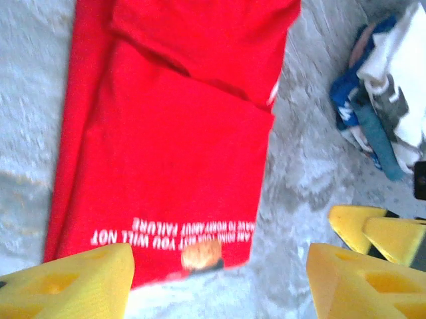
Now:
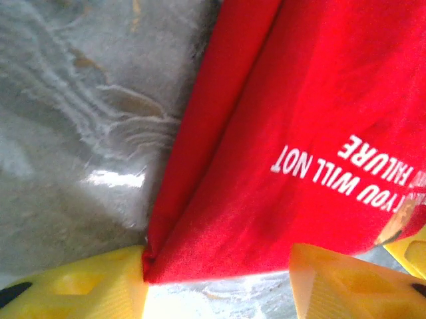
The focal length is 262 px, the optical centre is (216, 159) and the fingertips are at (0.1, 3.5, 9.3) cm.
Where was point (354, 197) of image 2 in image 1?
[151, 246]
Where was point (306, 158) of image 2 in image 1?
[113, 232]
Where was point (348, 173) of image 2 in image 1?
[141, 235]
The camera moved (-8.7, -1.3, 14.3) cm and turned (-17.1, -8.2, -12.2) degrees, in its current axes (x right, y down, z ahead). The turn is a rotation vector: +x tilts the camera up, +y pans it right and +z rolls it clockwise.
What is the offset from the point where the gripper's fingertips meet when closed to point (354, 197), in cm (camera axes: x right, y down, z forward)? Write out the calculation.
Same point in image 1: (151, 246)
Lens distortion: small
Corrected for the turn = (151, 246) rotated by (17.1, 8.2, 12.2) degrees = (184, 154)
Parallax in x = 184 − 354 = -170 px
Pixels from centre = 184 − 216 = -32 px
Depth = (focal length × move right − pixels from centre × move ahead) / parallax = (262 × (-8.7) − (-32) × 14.3) / (-170) = (-2279.4 − (-457.6)) / (-170) = -1821.8 / (-170) = 10.7 cm
Right of the camera = (x − centre x) × depth / focal length = (354 − 216) × 10.7 / 262 = 5.6 cm
Down from the camera = (y − centre y) × depth / focal length = (197 − 159) × 10.7 / 262 = 1.6 cm
From the fingertips = (right, down, depth) − fingertips = (5.6, 1.6, 10.7) − (0.1, 3.5, 9.3) = (5.5, -1.9, 1.4) cm
Between the fingers? no
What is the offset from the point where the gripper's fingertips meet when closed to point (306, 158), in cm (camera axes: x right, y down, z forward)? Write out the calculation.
Same point in image 1: (113, 232)
Lens distortion: small
Corrected for the turn = (113, 232) rotated by (17.1, 8.2, 12.2) degrees = (152, 133)
Parallax in x = 152 − 306 = -154 px
Pixels from centre = 152 − 216 = -64 px
Depth = (focal length × move right − pixels from centre × move ahead) / parallax = (262 × (-8.7) − (-64) × 14.3) / (-154) = (-2279.4 − (-915.2)) / (-154) = -1364.2 / (-154) = 8.9 cm
Right of the camera = (x − centre x) × depth / focal length = (306 − 216) × 8.9 / 262 = 3.1 cm
Down from the camera = (y − centre y) × depth / focal length = (158 − 159) × 8.9 / 262 = 0.0 cm
From the fingertips = (right, down, depth) − fingertips = (3.1, 0.0, 8.9) − (0.1, 3.5, 9.3) = (3.0, -3.5, -0.4) cm
Between the fingers? no
